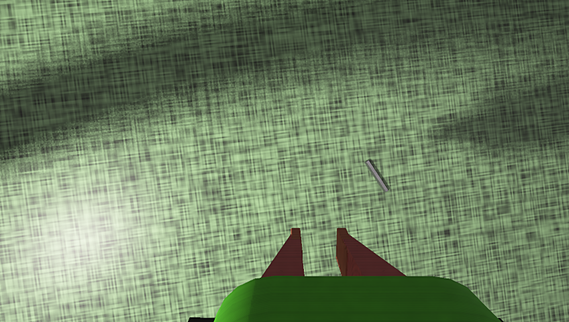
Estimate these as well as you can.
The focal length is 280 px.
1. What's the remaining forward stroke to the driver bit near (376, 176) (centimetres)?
Approximately 20.8 cm.
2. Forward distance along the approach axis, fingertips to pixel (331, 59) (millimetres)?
Close to 237 mm.
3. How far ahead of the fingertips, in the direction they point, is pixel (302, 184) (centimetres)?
Roughly 20.3 cm ahead of the tips.
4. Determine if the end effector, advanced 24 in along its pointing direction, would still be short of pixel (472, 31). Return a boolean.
False
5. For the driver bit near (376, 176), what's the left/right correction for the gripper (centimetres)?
About 9.4 cm right.
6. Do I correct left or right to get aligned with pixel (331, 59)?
Right, that's it.
